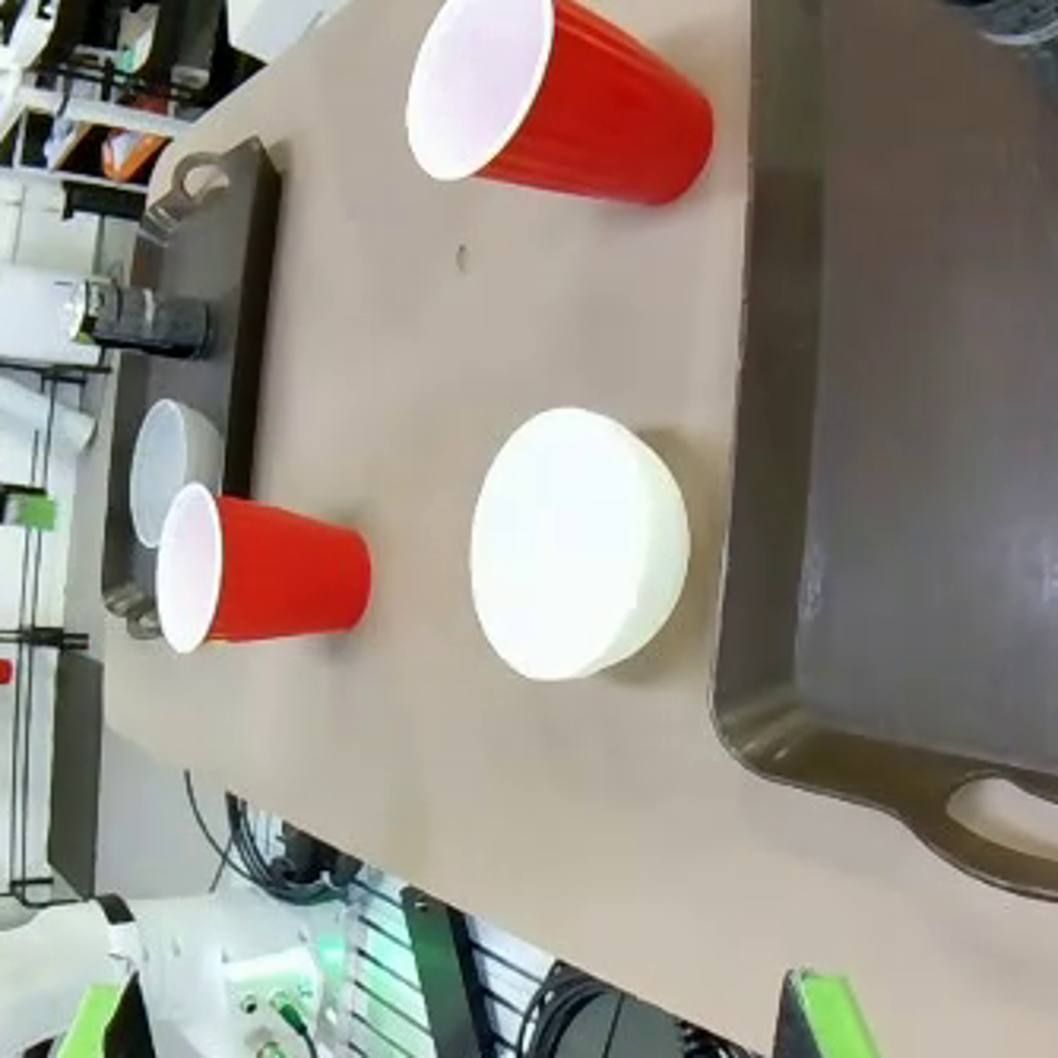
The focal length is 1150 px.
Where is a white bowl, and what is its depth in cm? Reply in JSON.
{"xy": [578, 540], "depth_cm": 45.5}
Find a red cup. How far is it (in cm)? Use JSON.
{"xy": [536, 96], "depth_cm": 39.0}
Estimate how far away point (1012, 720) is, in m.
0.341
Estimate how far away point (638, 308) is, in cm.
49.0
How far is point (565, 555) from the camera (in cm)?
46.3
